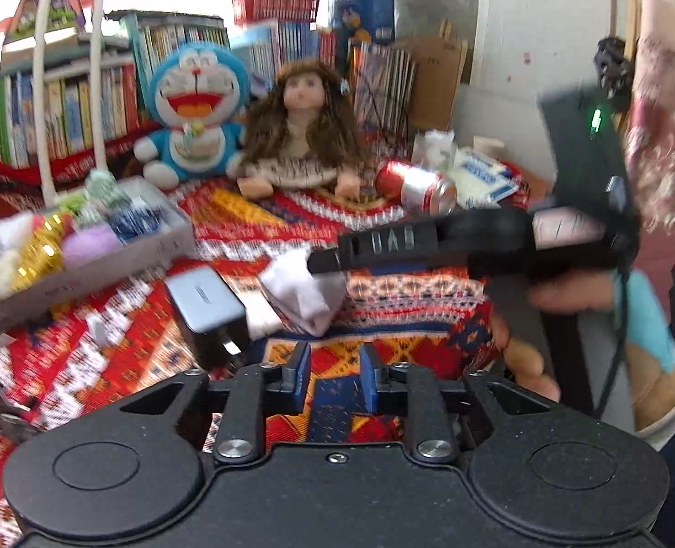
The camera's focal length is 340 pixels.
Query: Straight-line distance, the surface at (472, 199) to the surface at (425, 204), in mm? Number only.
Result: 152
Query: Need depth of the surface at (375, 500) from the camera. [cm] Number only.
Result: 4.7
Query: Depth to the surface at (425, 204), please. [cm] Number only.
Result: 44.1
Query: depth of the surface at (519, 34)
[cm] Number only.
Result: 56.6
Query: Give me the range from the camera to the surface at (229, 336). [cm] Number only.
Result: 21.5
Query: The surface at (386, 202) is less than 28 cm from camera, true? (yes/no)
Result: no
